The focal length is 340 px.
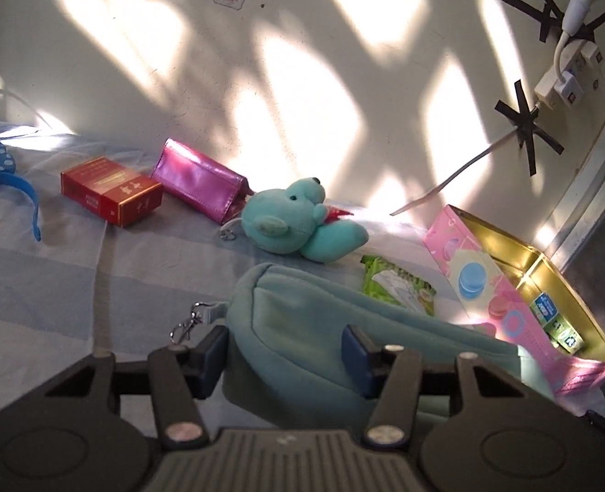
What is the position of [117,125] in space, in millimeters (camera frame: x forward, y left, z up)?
(372, 234, 156)

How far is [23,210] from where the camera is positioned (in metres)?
0.220

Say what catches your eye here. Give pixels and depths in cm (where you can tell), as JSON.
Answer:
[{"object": "magenta purse", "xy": [202, 185], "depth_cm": 31.9}, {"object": "metal clasp", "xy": [191, 323], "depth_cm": 21.3}, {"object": "blue striped sheet", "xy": [18, 298], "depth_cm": 16.3}, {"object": "pink tin box", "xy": [518, 298], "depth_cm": 31.6}, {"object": "teal fabric pouch", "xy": [293, 325]}, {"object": "teal plush bear", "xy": [297, 230], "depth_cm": 29.2}]

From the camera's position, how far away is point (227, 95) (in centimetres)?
38.2

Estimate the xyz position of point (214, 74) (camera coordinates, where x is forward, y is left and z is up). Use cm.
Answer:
(36.2, 10.2, 20.5)

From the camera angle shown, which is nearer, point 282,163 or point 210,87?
point 210,87

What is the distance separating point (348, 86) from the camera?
0.402 metres

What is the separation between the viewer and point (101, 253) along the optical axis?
228 millimetres

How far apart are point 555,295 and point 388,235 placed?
389 millimetres

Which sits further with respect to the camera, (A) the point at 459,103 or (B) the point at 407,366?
(A) the point at 459,103

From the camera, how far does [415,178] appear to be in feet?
1.675

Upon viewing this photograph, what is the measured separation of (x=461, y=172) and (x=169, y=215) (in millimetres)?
453

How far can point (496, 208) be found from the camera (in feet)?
1.918

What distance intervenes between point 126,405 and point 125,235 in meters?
0.153

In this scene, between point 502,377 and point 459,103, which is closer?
point 502,377

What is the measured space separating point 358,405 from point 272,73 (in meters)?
0.378

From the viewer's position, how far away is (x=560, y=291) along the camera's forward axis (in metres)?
0.515

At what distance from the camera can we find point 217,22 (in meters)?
0.321
